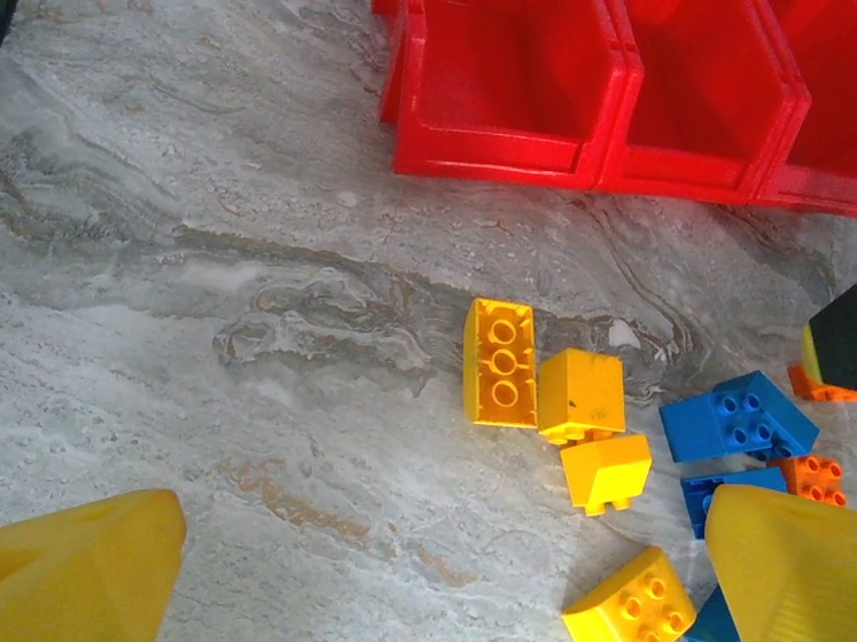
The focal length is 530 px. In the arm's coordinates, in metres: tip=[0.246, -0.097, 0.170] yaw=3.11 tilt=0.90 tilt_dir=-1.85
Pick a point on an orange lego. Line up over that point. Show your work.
Orange lego: pixel (813, 478)
Spot straight below the gripper: (335, 539)
Offset right in the image: about 0.261 m
Offset up in the image: about 0.033 m
Image right, in the arm's axes = (cos(yaw), sin(yaw)) = (cos(3.11), sin(3.11)) = (-1.000, 0.032)
Image up, in the arm's axes = (-sin(yaw), cos(yaw)) = (-0.032, -1.000)
Move = offset right * image right + offset up * image up = 0.261 * (-1.000, 0.032) + 0.033 * (-0.032, -1.000) = (-0.262, -0.025) m
Goal = tip + move = (0.246, -0.097) + (-0.262, -0.025) = (-0.016, -0.122) m
Length of the move = sqrt((-0.262)^2 + (-0.025)^2) = 0.263 m
Already lined up (within 0.02 m)? 0.263 >= 0.02, so no
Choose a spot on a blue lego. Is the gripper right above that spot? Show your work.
Blue lego: pixel (745, 415)
Spot straight below the gripper: (335, 539)
Offset right in the image: about 0.204 m
Offset up in the image: about 0.060 m
Image right, in the arm's axes = (cos(yaw), sin(yaw)) = (cos(3.11), sin(3.11)) = (-1.000, 0.032)
Image up, in the arm's axes = (-sin(yaw), cos(yaw)) = (-0.032, -1.000)
Move = offset right * image right + offset up * image up = 0.204 * (-1.000, 0.032) + 0.060 * (-0.032, -1.000) = (-0.206, -0.053) m
Goal = tip + move = (0.246, -0.097) + (-0.206, -0.053) = (0.040, -0.150) m
Length of the move = sqrt((-0.206)^2 + (-0.053)^2) = 0.213 m
Lined up (within 0.02 m)? 0.213 >= 0.02, so no
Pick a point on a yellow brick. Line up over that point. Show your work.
Yellow brick: pixel (498, 331)
Spot straight below the gripper: (335, 539)
Offset right in the image: about 0.074 m
Offset up in the image: about 0.100 m
Image right, in the arm's axes = (cos(yaw), sin(yaw)) = (cos(3.11), sin(3.11)) = (-1.000, 0.032)
Image up, in the arm's axes = (-sin(yaw), cos(yaw)) = (-0.032, -1.000)
Move = offset right * image right + offset up * image up = 0.074 * (-1.000, 0.032) + 0.100 * (-0.032, -1.000) = (-0.077, -0.098) m
Goal = tip + move = (0.246, -0.097) + (-0.077, -0.098) = (0.169, -0.195) m
Length of the move = sqrt((-0.077)^2 + (-0.098)^2) = 0.125 m
Already lined up (within 0.02 m)? 0.125 >= 0.02, so no
